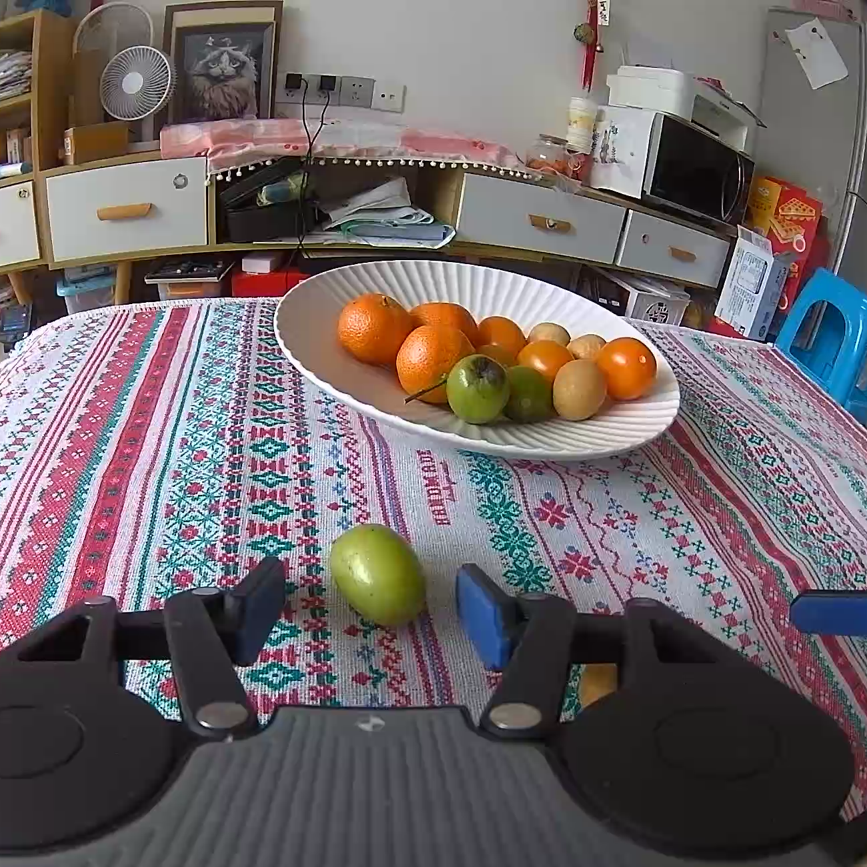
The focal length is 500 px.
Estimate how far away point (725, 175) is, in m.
0.824
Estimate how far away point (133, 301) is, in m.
0.882
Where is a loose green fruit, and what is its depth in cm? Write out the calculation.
Position in the image: (377, 575)
Edge pixels: (348, 530), (410, 621)
Span in the image = sqrt((410 - 348)^2 + (621 - 530)^2) = 110 px
Actual span ≈ 2.9 cm
Distance = focal length * actual span / span in the image = 500 * 2.9 / 110 = 13.2 cm
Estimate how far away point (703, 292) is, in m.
1.068
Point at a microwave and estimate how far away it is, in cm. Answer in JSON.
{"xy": [695, 170], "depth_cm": 81.9}
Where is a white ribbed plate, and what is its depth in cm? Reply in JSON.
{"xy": [317, 333], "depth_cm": 20.7}
